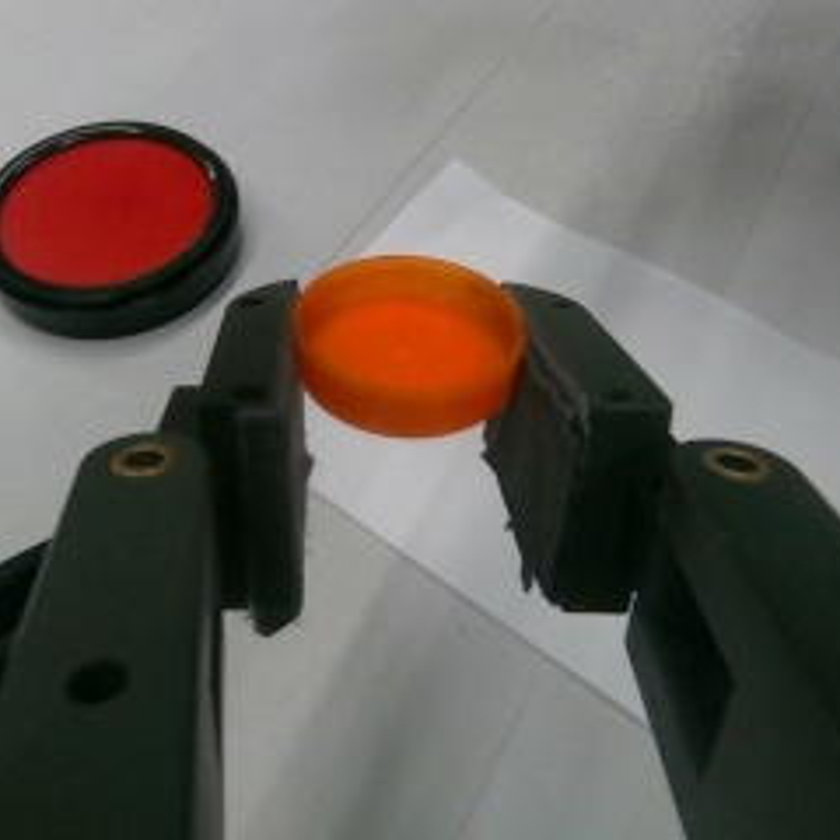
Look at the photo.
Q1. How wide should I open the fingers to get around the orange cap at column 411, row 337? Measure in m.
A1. About 0.025 m, judging by the image.

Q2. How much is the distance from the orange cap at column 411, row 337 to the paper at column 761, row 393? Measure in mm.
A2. 131 mm or so.

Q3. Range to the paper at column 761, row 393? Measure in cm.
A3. Its depth is about 18.0 cm.

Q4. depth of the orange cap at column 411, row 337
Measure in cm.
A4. 8.6 cm, roughly.

